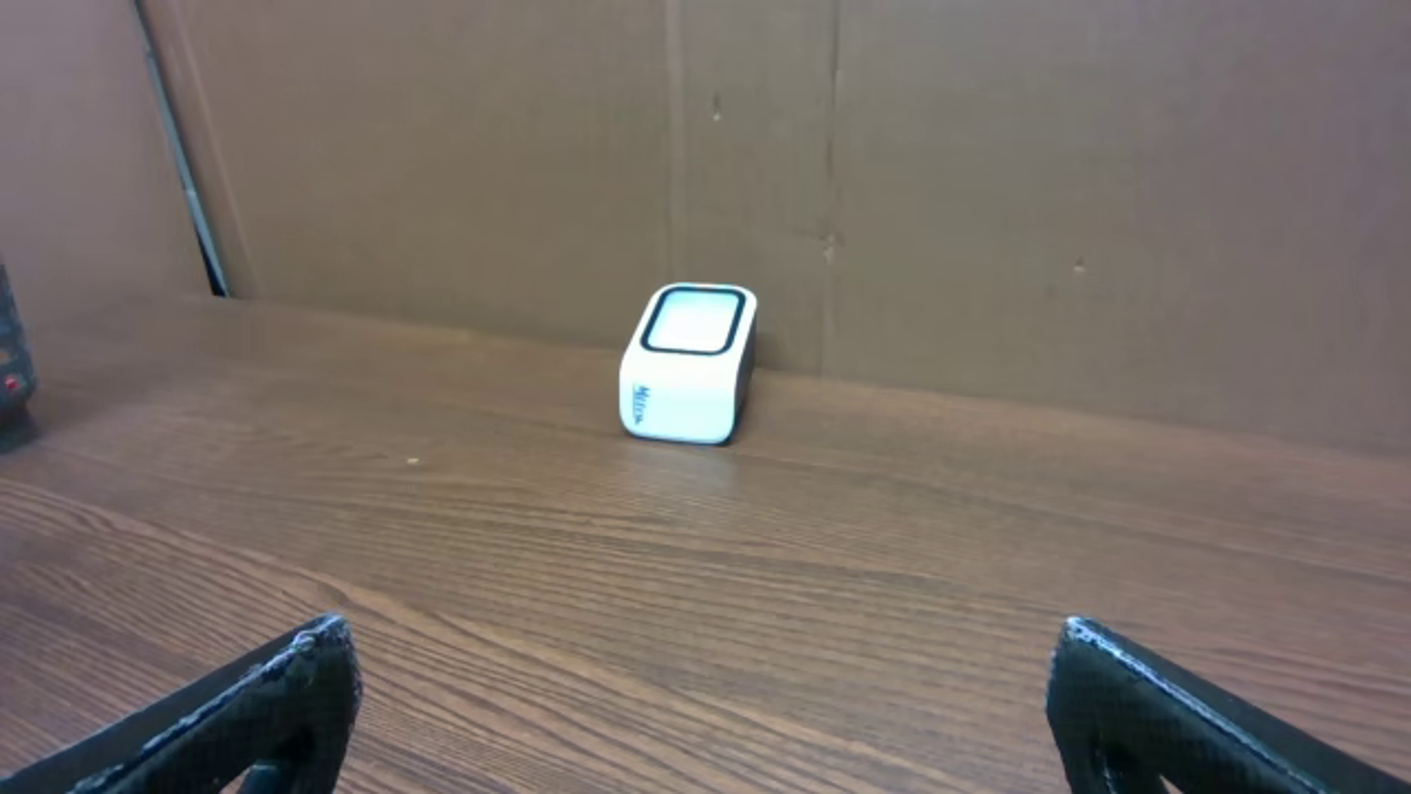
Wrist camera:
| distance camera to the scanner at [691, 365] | 52.4 centimetres |
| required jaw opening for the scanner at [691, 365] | 9.4 centimetres |
